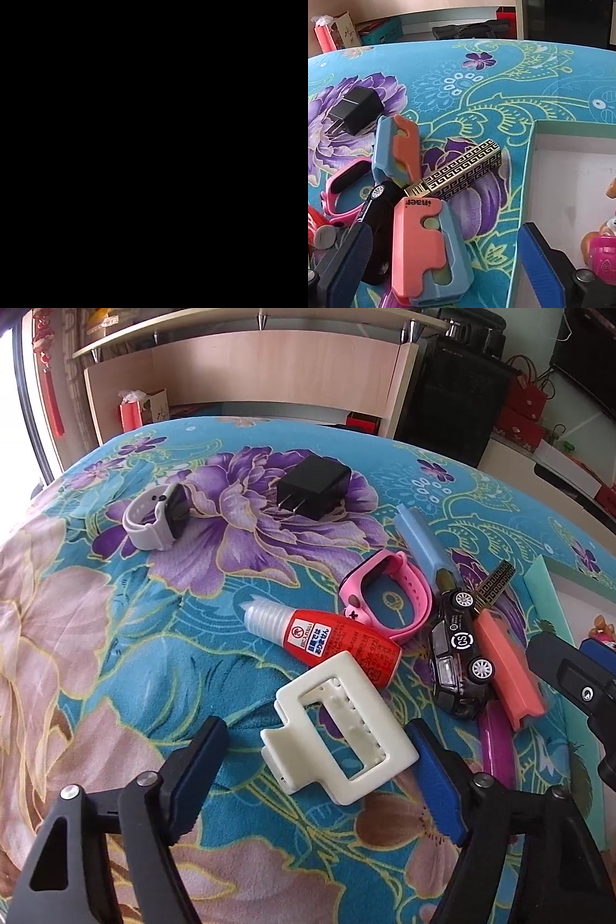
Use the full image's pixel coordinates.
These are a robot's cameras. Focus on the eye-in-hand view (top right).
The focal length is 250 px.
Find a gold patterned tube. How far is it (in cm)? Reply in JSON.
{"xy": [464, 171], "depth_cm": 18.0}
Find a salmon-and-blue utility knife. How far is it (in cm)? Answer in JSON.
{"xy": [428, 248], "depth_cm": 13.9}
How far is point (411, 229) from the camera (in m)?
0.15
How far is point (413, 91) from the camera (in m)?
0.29
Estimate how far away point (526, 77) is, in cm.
26.0
